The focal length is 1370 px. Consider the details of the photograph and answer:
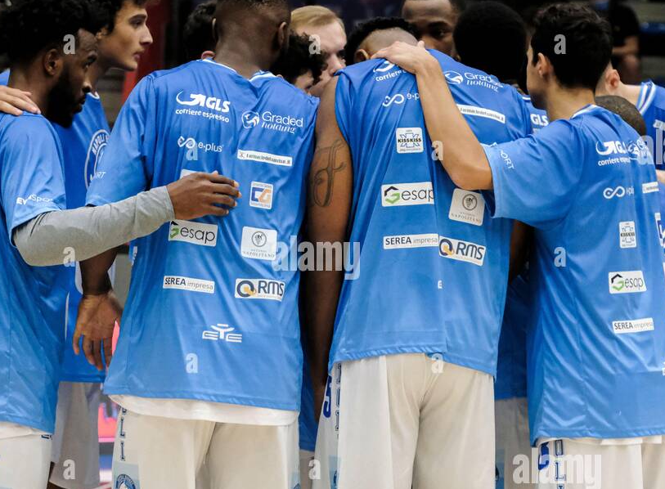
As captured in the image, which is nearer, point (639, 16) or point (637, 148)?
point (637, 148)

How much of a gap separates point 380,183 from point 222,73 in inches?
21.7

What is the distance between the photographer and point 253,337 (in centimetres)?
377

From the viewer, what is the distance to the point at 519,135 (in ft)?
13.4

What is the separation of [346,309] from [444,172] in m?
0.48

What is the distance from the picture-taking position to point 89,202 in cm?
375

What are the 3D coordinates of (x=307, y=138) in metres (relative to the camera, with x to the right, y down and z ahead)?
(-0.07, -0.31, 3.97)

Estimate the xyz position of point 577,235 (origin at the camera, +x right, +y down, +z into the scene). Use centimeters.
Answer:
(71, -3, 398)

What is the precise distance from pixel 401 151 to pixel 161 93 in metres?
0.69

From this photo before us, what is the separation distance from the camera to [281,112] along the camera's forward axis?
12.8ft

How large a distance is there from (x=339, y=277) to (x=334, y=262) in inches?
1.9

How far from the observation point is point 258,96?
3.92m

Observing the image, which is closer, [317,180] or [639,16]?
[317,180]

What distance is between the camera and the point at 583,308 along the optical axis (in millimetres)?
3964

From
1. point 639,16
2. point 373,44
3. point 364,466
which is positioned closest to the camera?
point 364,466

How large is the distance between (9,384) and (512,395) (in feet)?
5.00

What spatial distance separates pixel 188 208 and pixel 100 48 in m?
1.04

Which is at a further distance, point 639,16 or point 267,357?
point 639,16

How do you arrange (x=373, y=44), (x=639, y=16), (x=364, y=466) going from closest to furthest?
(x=364, y=466)
(x=373, y=44)
(x=639, y=16)

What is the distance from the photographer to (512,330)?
428cm

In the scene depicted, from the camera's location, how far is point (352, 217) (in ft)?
13.0

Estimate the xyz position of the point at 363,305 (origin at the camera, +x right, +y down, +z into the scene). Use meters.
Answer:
(0.09, 0.17, 3.82)

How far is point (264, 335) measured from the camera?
378 cm
